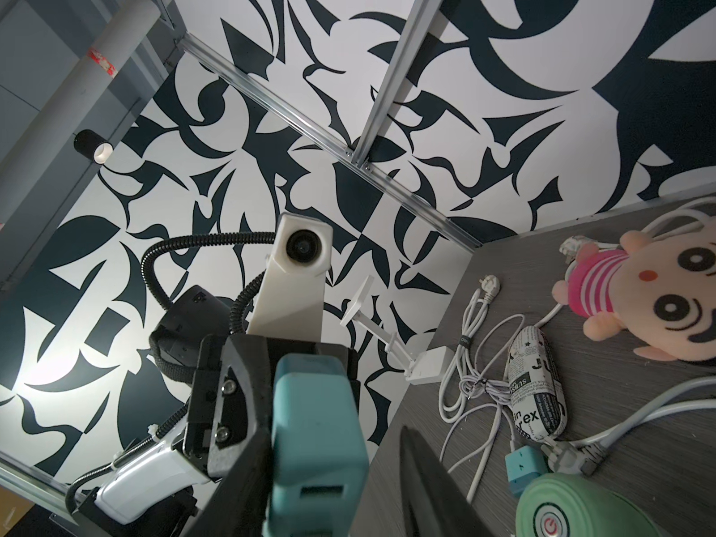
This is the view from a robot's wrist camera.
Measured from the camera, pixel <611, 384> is 36.1 centimetres away.
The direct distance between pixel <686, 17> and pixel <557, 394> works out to 37.9 centimetres.
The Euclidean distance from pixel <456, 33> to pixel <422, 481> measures 50.4 centimetres.
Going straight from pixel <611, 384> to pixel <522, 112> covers 36.0 centimetres.
